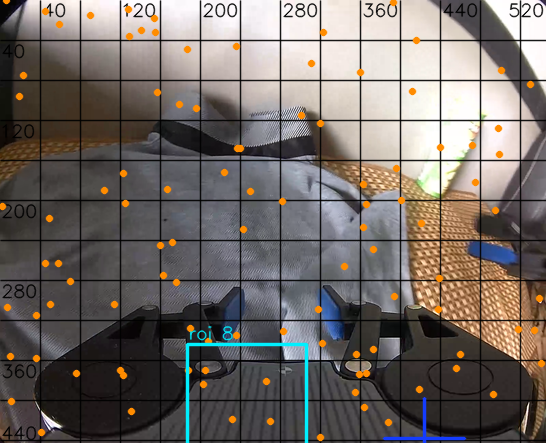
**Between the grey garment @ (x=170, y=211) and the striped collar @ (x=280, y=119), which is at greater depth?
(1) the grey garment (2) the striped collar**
(2)

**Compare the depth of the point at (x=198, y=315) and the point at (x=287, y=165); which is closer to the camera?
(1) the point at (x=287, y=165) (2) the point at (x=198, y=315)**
(2)

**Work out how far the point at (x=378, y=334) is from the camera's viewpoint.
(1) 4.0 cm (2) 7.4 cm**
(2)

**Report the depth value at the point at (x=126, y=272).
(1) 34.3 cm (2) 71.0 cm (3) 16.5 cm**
(3)

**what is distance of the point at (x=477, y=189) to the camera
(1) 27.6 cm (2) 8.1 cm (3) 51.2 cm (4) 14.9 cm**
(3)

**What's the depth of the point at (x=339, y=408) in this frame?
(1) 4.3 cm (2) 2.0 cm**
(1)

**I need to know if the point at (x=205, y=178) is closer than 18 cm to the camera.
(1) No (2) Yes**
(1)

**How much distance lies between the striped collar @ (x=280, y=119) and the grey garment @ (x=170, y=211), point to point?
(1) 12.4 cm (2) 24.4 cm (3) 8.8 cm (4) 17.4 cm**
(4)

